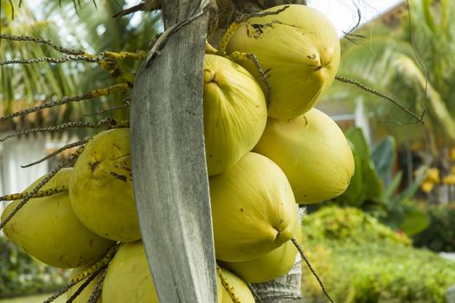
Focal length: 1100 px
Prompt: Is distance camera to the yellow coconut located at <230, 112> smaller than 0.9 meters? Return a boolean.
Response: False

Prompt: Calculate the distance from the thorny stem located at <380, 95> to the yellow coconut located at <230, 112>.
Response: 0.44 meters

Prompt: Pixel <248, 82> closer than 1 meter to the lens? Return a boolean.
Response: False

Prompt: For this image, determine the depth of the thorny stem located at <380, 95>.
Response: 2.12 meters

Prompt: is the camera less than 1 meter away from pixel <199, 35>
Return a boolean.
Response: False

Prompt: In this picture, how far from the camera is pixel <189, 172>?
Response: 1.68 meters

